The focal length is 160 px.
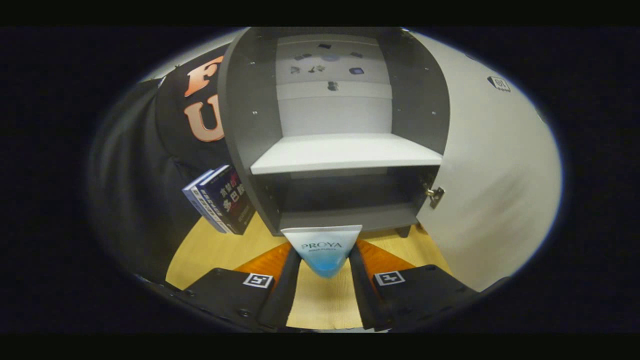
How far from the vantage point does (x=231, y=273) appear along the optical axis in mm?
73

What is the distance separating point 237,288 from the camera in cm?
6.0

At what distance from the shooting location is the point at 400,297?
53 mm

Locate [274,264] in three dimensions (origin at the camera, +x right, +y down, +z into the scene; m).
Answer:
(-0.036, 0.066, 0.105)

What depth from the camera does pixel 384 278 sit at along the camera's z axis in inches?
2.90

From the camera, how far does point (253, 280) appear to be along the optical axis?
0.234 ft

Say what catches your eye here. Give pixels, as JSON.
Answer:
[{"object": "white cabinet door", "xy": [495, 190]}, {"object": "grey cabinet", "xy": [240, 125]}, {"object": "wooden table", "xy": [210, 250]}, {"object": "white shelf", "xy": [344, 152]}, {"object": "metal hinge", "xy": [434, 195]}]

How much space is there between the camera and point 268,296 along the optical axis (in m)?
0.063

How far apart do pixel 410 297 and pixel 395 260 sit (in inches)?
1.94

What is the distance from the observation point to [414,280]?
0.065 meters

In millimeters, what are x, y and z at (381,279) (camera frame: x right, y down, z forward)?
(32, 59, 73)

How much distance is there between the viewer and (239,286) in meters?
0.062
